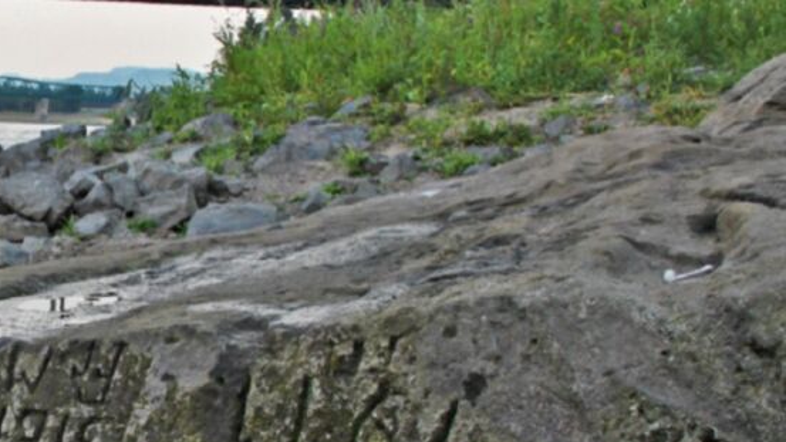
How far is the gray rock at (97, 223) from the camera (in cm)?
1043.0
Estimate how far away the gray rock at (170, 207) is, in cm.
1004.7
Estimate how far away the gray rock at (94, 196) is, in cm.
1093.8
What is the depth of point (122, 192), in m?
10.87
